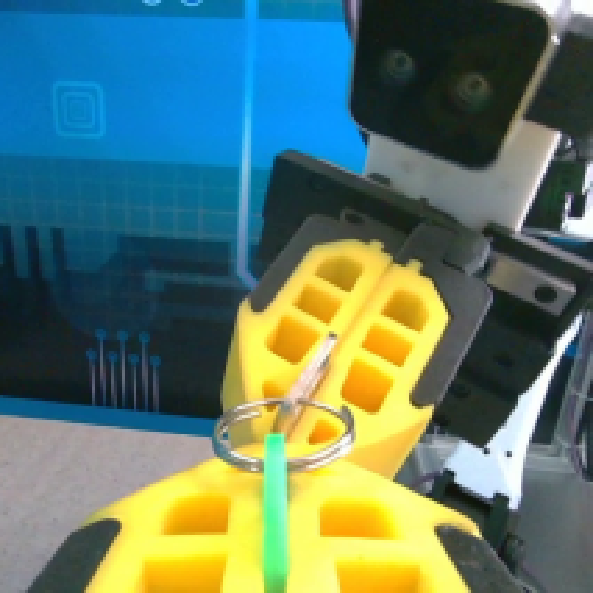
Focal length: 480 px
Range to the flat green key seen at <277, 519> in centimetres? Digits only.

6.4

